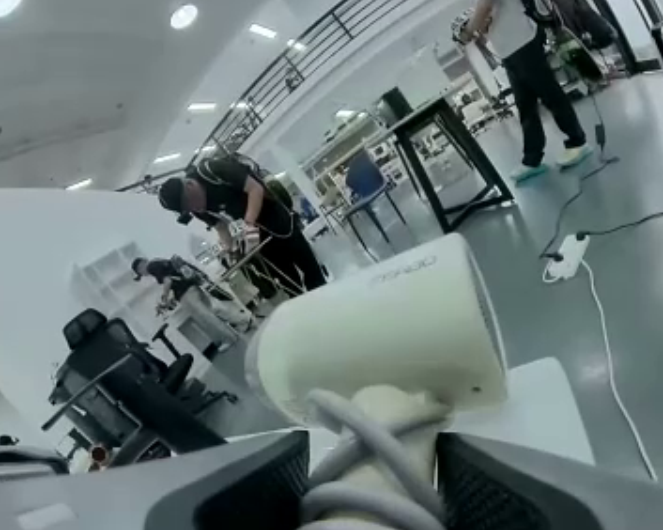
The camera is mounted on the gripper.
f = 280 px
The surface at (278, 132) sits 583.0 cm from the camera.
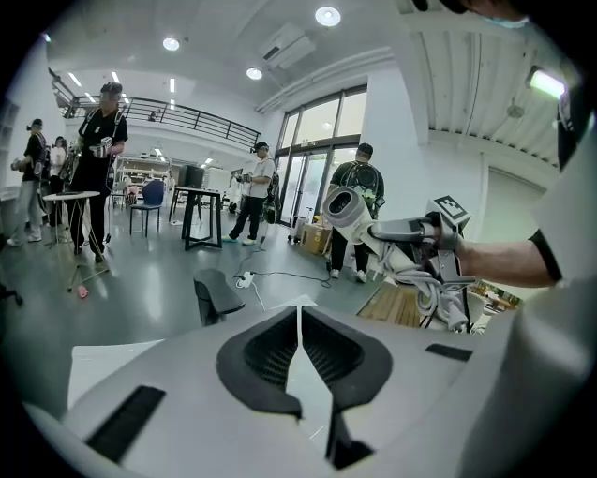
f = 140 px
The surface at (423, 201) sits 179.1 cm from the camera.
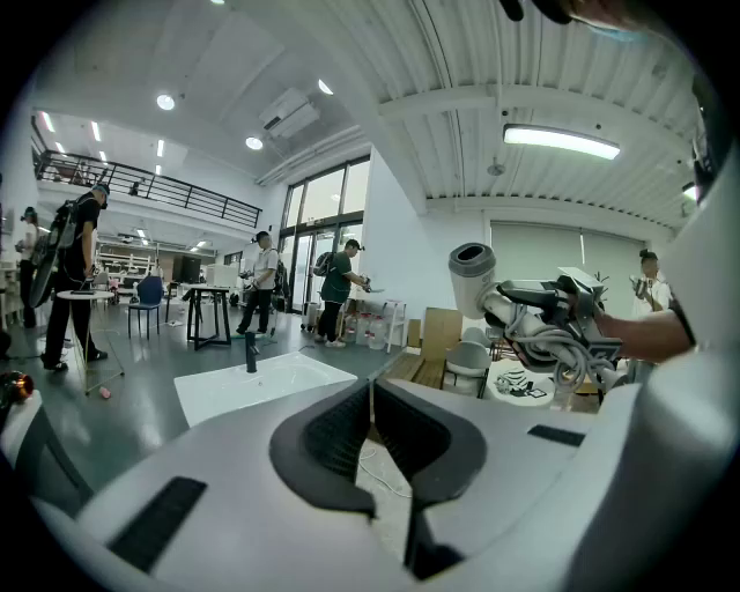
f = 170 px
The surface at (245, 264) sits 542.0 cm from the camera.
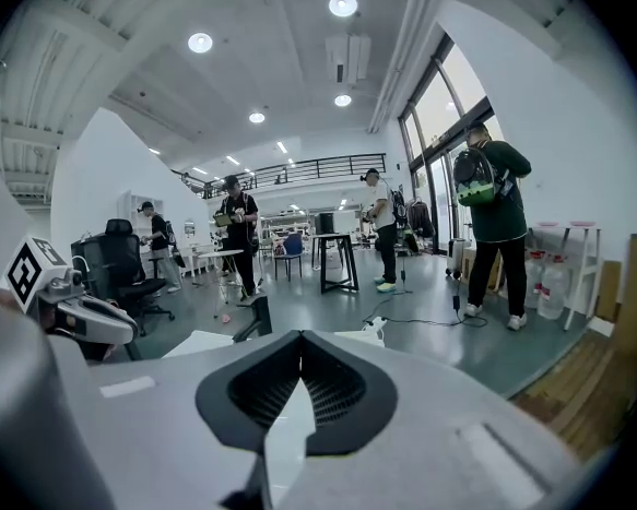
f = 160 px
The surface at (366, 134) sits 542.0 cm from the camera.
